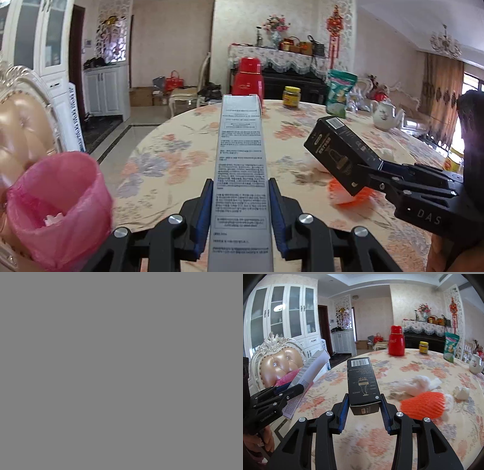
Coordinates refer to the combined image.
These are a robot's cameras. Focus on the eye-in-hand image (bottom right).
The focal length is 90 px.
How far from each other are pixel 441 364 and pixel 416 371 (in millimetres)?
270

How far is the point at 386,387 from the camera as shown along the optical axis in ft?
1.136

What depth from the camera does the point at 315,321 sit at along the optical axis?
60.67 inches

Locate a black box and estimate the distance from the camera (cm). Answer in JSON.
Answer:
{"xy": [362, 382], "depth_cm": 12.1}

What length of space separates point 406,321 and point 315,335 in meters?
2.184

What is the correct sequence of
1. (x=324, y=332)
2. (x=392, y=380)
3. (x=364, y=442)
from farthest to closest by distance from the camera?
(x=324, y=332) > (x=392, y=380) > (x=364, y=442)

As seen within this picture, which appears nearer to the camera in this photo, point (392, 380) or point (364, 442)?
point (364, 442)

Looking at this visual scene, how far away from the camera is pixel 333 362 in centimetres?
287.1

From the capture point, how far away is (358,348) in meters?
4.204

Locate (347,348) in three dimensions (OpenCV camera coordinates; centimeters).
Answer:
(-61.7, -91.1, 330.2)

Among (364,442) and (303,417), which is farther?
(364,442)

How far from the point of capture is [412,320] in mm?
1969

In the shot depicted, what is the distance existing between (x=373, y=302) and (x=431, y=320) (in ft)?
8.753

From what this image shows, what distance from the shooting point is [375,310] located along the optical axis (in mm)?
3341

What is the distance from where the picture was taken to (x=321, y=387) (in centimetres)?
37.3

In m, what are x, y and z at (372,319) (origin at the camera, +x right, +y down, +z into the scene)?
(0.353, -2.421, 3.606)

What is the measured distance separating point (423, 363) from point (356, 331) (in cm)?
418.9

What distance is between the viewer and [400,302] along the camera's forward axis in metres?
1.964
